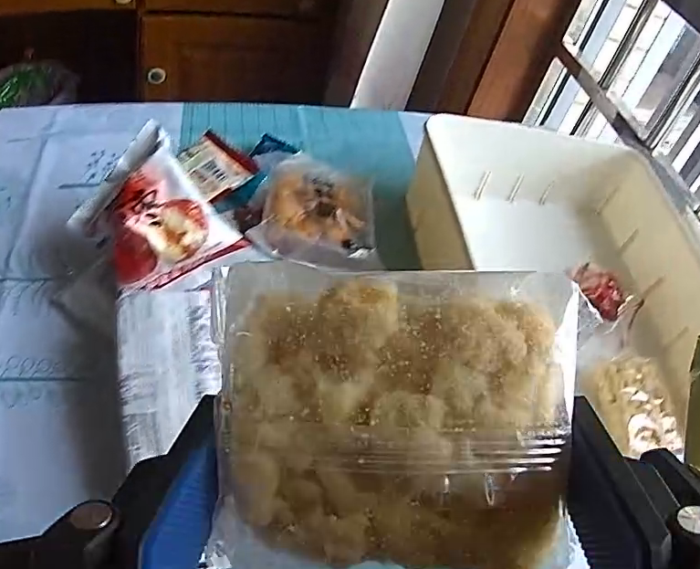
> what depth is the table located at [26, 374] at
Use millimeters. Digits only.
335
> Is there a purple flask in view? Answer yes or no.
no
